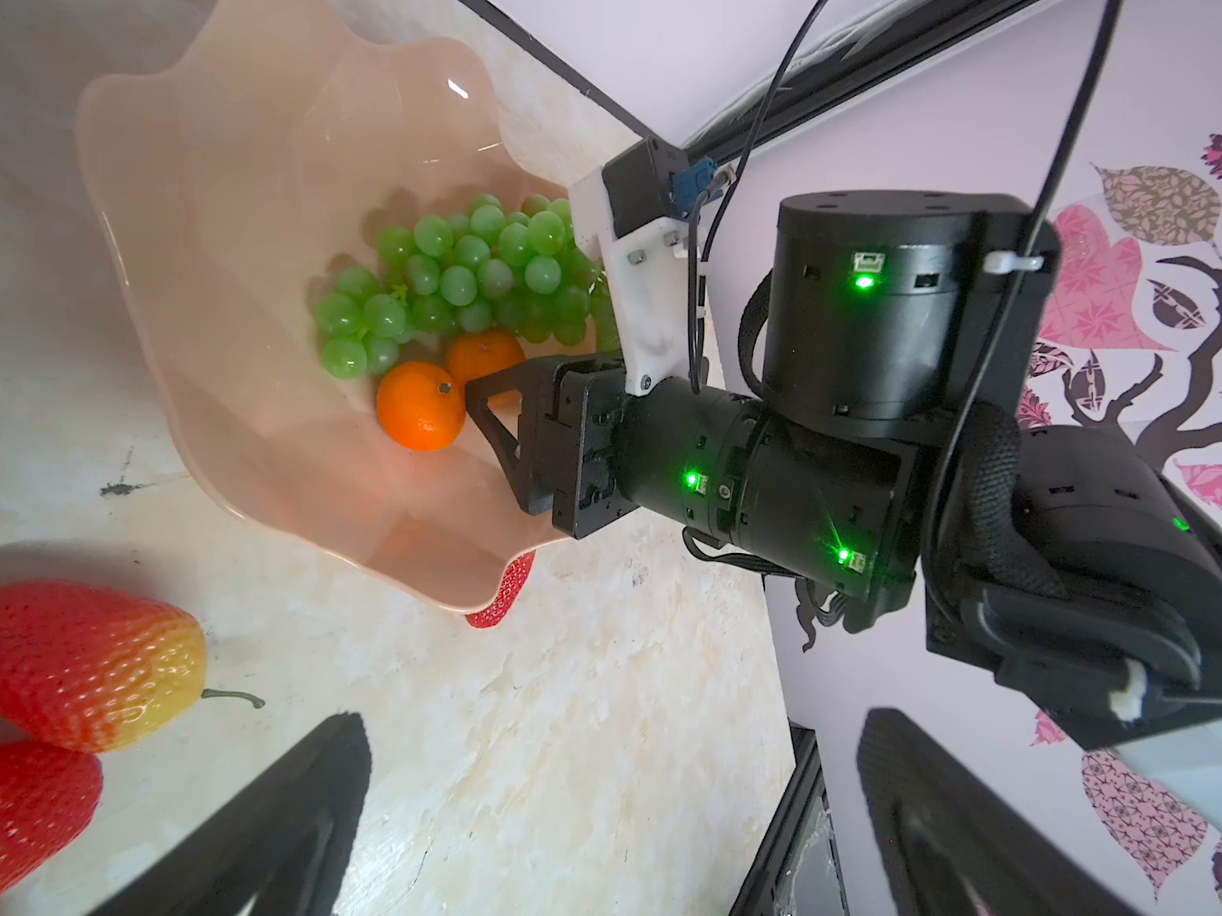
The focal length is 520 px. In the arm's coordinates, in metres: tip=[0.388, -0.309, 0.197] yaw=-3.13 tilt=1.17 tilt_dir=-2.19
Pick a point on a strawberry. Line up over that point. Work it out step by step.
Strawberry: at (83, 661)
Going straight down, the gripper lands at: (218, 705)
Gap right in the picture ≈ -0.046 m
Gap up in the picture ≈ 0.015 m
Picture right, in the arm's axes = (cos(yaw), sin(yaw)) = (cos(-3.13), sin(-3.13)) = (-1.000, -0.012)
Picture up, in the arm's axes = (-sin(yaw), cos(yaw)) = (0.012, -1.000)
Move = gap right × picture right + gap up × picture up = -0.046 × (-1.000, -0.012) + 0.015 × (0.012, -1.000) = (0.046, -0.014) m
Target = tip + move = (0.388, -0.309) + (0.046, -0.014) = (0.434, -0.323) m
Distance to move = √(0.046² + (-0.014)²) = 0.048 m
Already lined up (within 0.02 m)? 0.048 ≥ 0.02, so no
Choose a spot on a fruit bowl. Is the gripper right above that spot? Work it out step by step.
Fruit bowl: at (302, 134)
Going straight down, the gripper lands at: (218, 705)
Gap right in the picture ≈ -0.031 m, ignoring height (the point only appears right of the landing spot because of the viewpoint)
Gap up in the picture ≈ 0.213 m
Picture right, in the arm's axes = (cos(yaw), sin(yaw)) = (cos(-3.13), sin(-3.13)) = (-1.000, -0.012)
Picture up, in the arm's axes = (-sin(yaw), cos(yaw)) = (0.012, -1.000)
Move = gap right × picture right + gap up × picture up = -0.031 × (-1.000, -0.012) + 0.213 × (0.012, -1.000) = (0.034, -0.213) m
Target = tip + move = (0.388, -0.309) + (0.034, -0.213) = (0.422, -0.522) m
Distance to move = √(0.034² + (-0.213)²) = 0.216 m
Lined up (within 0.02 m)? 0.216 ≥ 0.02, so no
